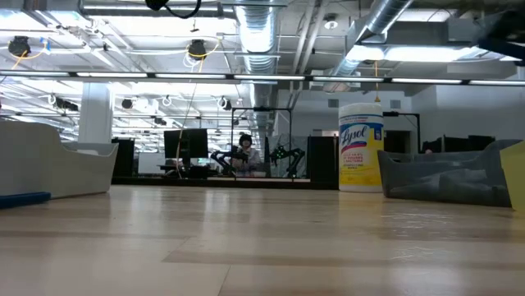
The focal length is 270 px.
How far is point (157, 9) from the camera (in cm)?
38.2
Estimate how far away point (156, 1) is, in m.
0.385
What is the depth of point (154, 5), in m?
0.374
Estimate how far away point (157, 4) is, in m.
0.383
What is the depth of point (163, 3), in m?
0.388
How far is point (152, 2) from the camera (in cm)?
36.7
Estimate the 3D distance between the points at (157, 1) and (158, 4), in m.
0.007
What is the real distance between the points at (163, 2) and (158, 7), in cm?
1.2
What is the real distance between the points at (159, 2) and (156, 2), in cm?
0.5
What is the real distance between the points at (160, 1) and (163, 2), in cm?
0.5
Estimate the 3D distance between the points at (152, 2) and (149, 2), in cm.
0.5
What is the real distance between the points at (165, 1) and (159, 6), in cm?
1.3
